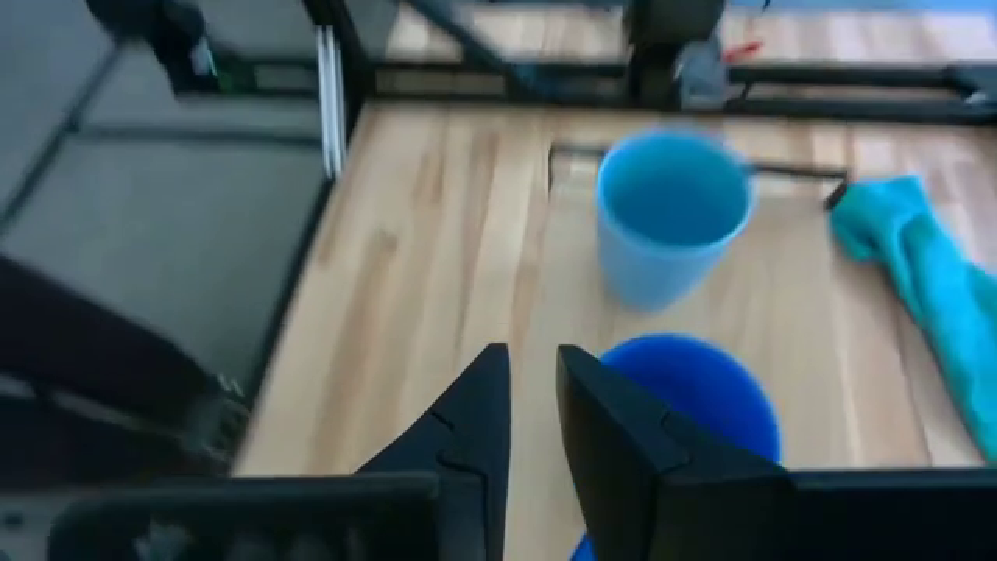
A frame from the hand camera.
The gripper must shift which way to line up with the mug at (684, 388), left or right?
Right
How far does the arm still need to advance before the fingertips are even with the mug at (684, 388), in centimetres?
12.5cm
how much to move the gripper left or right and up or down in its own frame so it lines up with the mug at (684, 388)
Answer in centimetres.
8.4cm to the right, 8.5cm down
